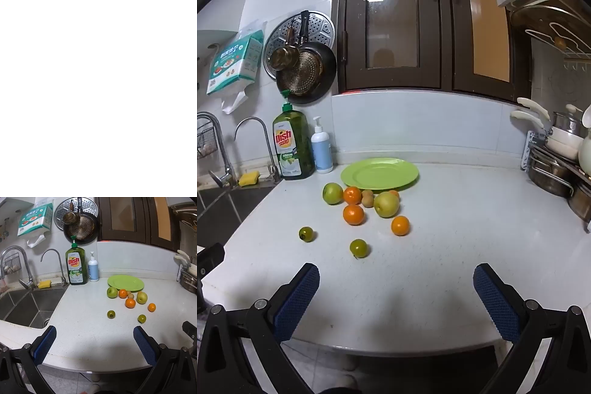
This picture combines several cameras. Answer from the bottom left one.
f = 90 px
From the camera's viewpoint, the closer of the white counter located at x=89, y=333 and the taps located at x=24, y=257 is the white counter.
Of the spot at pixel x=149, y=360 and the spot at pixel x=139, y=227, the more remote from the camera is the spot at pixel x=139, y=227.
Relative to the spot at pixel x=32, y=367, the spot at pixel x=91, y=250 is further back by 0.52 m.
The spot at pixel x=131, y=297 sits 0.40 m from the camera.
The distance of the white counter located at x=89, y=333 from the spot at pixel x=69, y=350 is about 0.08 m.
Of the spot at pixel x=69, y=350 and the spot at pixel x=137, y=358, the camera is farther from the spot at pixel x=69, y=350.
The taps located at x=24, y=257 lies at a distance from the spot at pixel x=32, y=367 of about 0.71 m.
